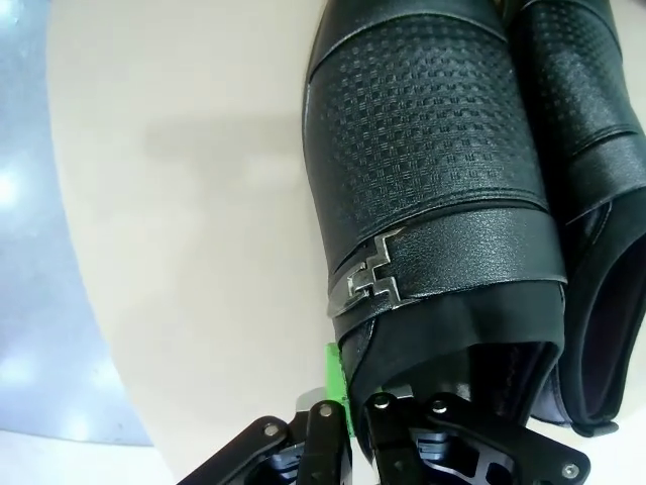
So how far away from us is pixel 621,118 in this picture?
10.7 centimetres
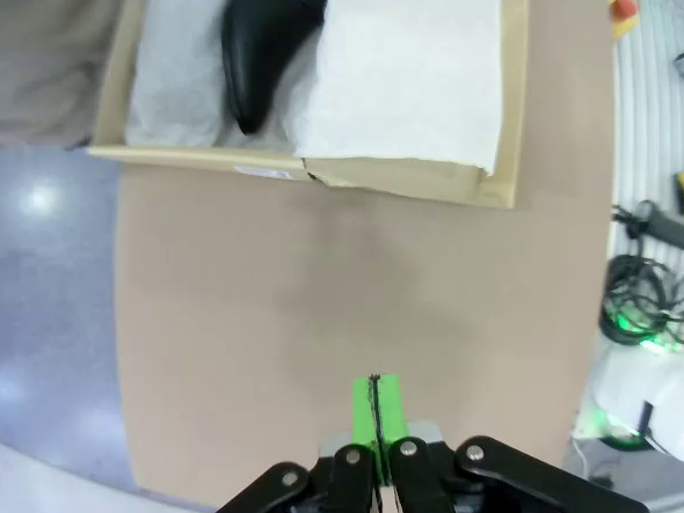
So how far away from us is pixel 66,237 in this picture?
135.1 centimetres
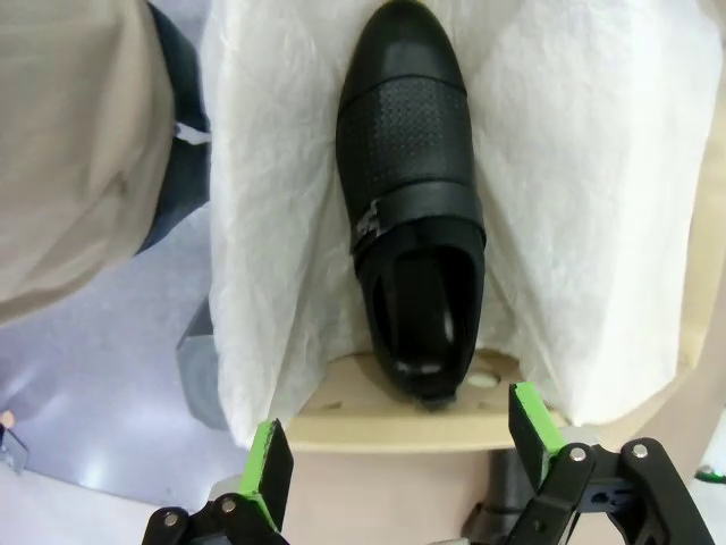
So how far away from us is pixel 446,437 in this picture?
22.8 centimetres
